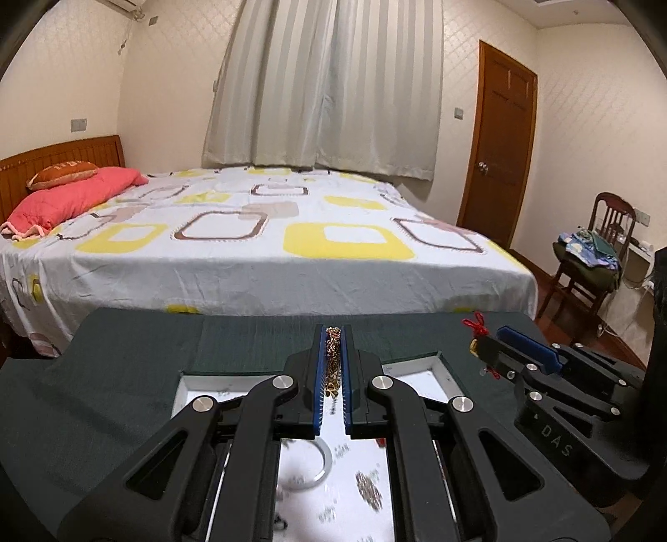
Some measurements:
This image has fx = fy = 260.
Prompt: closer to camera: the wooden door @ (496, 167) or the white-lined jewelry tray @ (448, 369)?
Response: The white-lined jewelry tray is closest.

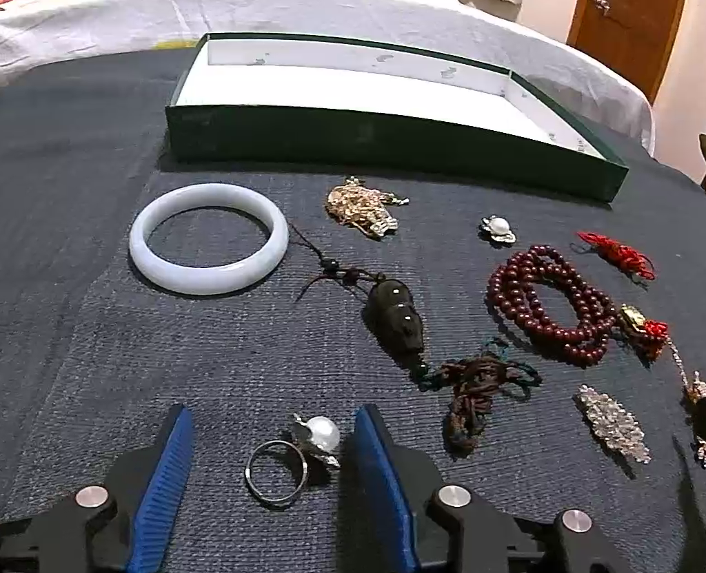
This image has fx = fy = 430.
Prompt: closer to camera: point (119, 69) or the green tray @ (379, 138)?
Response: The green tray @ (379, 138) is closest.

